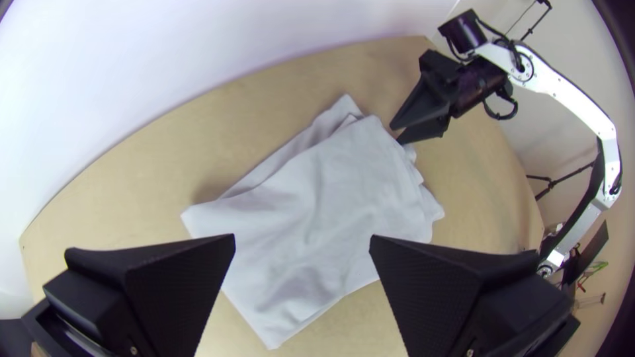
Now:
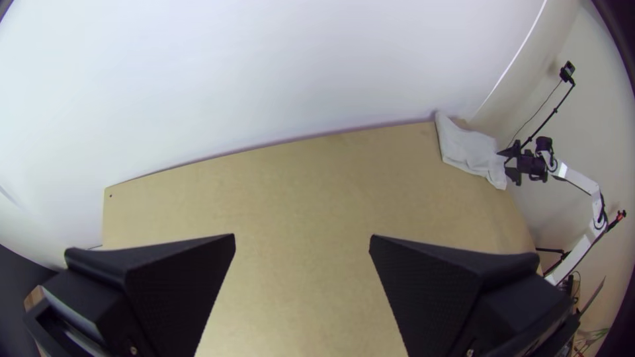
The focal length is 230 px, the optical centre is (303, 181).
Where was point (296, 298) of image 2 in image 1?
[211, 342]
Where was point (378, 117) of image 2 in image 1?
[295, 43]
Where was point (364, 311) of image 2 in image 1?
[310, 343]
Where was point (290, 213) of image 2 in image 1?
[172, 224]
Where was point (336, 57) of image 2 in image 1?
out of view
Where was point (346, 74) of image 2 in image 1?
out of view
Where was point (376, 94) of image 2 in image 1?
[279, 9]
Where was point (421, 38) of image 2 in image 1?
out of view
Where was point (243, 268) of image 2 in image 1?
hidden
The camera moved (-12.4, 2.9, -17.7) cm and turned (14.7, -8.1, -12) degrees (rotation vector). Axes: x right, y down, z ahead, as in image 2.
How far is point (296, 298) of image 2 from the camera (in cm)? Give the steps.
Match in image 1: (211, 342)
Lens distortion: too large to triangulate
Depth: about 36.1 cm
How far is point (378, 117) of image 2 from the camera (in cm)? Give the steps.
Match in image 1: (295, 43)
Lens distortion: too large to triangulate
Depth: about 60.1 cm
